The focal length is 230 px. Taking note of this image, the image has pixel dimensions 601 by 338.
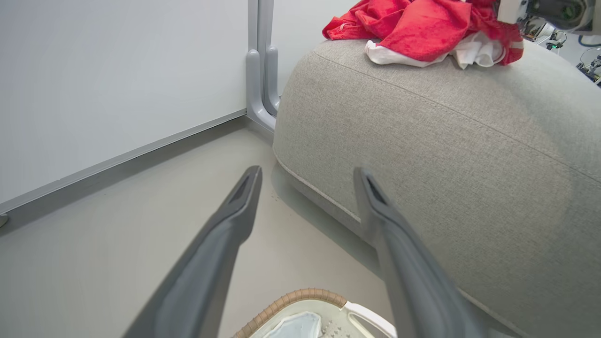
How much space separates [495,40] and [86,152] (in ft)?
2.320

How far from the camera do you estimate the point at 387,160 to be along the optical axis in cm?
31.5

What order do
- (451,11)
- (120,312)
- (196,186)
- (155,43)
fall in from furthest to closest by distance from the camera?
1. (196,186)
2. (155,43)
3. (120,312)
4. (451,11)

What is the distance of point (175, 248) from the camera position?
0.435 m

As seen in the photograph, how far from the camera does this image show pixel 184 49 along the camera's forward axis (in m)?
0.463

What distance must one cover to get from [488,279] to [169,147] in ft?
2.422

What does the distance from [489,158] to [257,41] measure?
1.899 feet

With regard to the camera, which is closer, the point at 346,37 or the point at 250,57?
the point at 346,37

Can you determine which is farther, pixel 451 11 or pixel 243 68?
pixel 243 68

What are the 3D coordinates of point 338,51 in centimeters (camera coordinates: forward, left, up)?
(35.0, -5.8, 19.6)

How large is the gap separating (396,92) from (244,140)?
0.504 m

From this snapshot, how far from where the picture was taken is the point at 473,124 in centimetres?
26.0

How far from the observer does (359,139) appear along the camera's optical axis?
0.331m

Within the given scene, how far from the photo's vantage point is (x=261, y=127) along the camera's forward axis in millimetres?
708

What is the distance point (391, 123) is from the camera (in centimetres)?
30.0

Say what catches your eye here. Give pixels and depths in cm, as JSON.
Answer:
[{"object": "grey post", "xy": [258, 69], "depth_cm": 61.6}, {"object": "seat", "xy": [422, 141], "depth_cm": 28.4}]

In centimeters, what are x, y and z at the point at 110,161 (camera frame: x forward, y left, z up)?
(46.9, 40.8, 3.5)

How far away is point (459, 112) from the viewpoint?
0.879 feet
